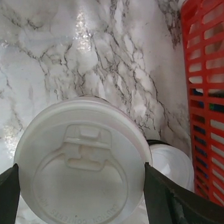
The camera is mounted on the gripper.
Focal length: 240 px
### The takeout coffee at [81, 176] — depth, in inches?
5.7 in.

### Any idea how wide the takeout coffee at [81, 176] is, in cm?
8.0 cm.

